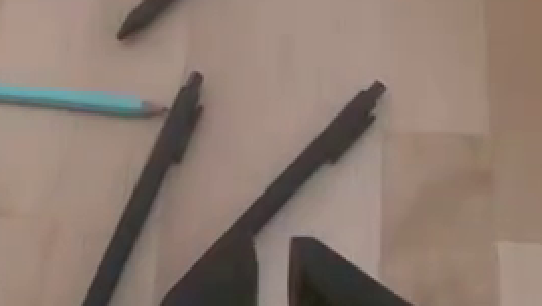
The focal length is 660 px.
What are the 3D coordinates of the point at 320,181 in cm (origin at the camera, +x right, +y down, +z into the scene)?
(2.1, 1.3, 29.3)

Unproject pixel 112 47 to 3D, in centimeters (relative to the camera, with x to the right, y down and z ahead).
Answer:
(-7.8, -5.1, 31.4)

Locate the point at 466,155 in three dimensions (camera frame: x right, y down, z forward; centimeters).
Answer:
(8.5, 0.1, 30.0)

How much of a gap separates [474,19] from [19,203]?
0.230 metres

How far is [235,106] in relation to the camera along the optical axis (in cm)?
30.5

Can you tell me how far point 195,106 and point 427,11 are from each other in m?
0.122

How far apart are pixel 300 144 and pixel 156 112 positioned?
0.068m

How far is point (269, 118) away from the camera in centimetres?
30.3

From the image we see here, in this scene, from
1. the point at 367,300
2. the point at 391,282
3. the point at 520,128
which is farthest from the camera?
the point at 520,128

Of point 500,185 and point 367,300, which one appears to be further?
point 500,185

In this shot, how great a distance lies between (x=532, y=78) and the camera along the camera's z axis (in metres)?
0.316

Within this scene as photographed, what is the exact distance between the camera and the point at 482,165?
0.979 ft

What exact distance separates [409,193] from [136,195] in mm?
119

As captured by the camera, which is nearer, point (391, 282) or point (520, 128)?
point (391, 282)

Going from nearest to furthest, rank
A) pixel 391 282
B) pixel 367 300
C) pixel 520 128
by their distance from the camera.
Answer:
1. pixel 367 300
2. pixel 391 282
3. pixel 520 128

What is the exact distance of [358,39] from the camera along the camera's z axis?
1.052 ft

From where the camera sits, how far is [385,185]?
29.3cm

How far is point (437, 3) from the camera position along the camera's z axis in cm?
33.0

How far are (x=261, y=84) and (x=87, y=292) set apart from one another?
0.123 m

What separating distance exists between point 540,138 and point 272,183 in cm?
12.1

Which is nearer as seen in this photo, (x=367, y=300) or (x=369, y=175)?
(x=367, y=300)

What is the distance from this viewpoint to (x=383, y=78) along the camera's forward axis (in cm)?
31.3

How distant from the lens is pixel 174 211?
284 millimetres
